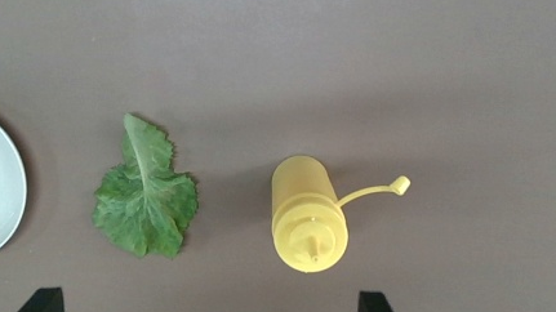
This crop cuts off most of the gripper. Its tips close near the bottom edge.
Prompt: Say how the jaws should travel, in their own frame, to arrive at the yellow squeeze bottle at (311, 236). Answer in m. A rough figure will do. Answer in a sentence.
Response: Go 0.06 m right, 0.06 m down and 0.23 m forward.

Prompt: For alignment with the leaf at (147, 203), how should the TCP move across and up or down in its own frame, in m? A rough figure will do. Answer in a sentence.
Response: To center the leaf at (147, 203) on the tool axis, the gripper moves 0.10 m left and 0.08 m down.

